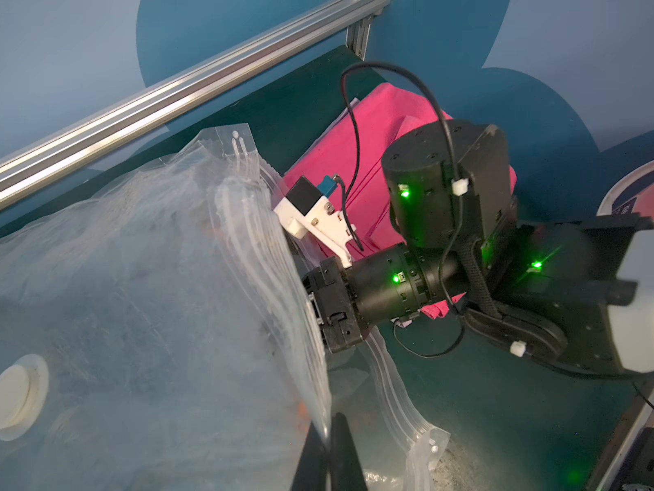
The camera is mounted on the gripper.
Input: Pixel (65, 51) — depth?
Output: About 12.5 in from the camera.
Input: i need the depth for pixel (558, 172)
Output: Maybe 17.2 in.
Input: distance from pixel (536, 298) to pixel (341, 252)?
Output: Around 5.8 in.
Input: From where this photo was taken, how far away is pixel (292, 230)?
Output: Close to 10.4 in.
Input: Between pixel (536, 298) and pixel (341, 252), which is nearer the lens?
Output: Looks like pixel (536, 298).
